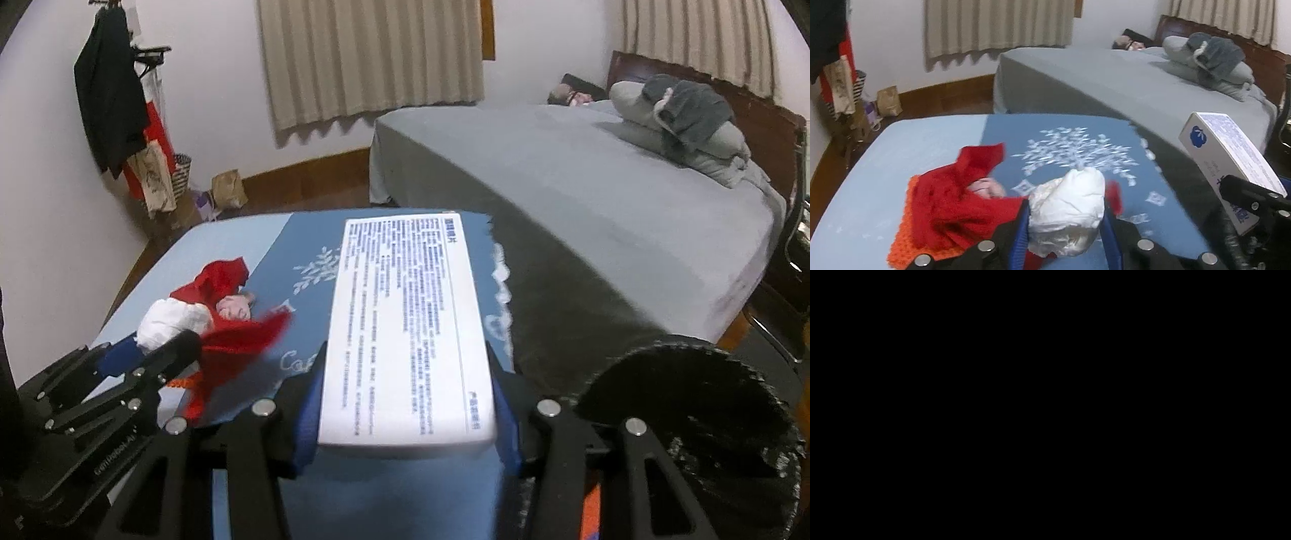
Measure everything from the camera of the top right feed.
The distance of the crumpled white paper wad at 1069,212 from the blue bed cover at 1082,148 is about 30 cm.
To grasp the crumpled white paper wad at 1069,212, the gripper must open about 4 cm.
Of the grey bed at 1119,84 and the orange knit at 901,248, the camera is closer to the orange knit.
